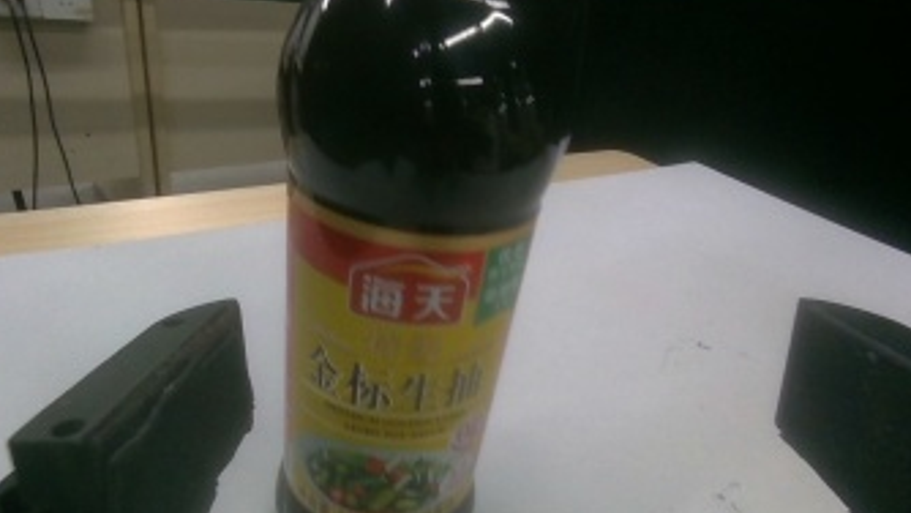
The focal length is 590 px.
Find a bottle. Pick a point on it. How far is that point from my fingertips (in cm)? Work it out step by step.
Where the fingertips would meet: at (503, 326), depth ≈ 11.4 cm
Bottle: at (426, 140), depth ≈ 11.2 cm
Ahead = object depth - fingertip depth = 11.2 - 11.4 = -0.2 cm
Right of the fingertips ≈ -1.5 cm
Down from the fingertips ≈ -3.5 cm
Total distance = √(ahead² + right² + down²) = √((-0.2)² + (-1.5)² + (-3.5)²) = 3.8 cm
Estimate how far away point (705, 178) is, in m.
0.643
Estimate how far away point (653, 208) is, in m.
0.535
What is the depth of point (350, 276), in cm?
12.7
